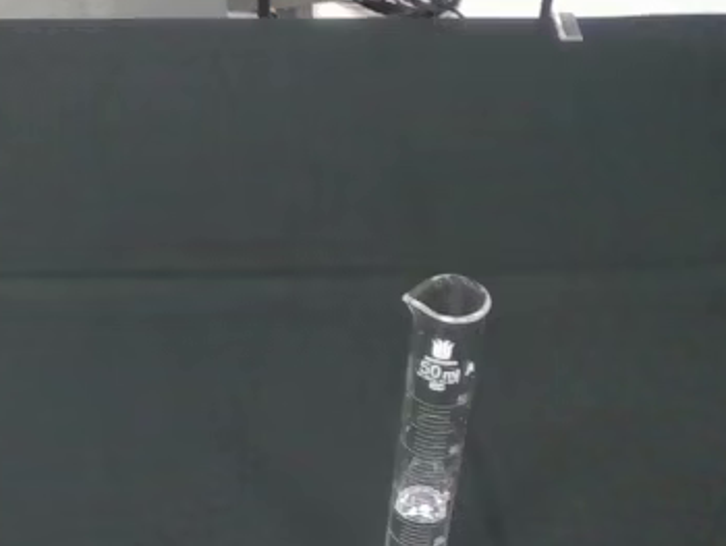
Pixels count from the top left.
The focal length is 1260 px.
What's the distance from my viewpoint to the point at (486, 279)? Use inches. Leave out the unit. 31.4
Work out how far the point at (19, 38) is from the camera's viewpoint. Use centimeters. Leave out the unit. 99.8
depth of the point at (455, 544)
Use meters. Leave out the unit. 0.627
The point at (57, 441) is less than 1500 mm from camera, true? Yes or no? Yes.
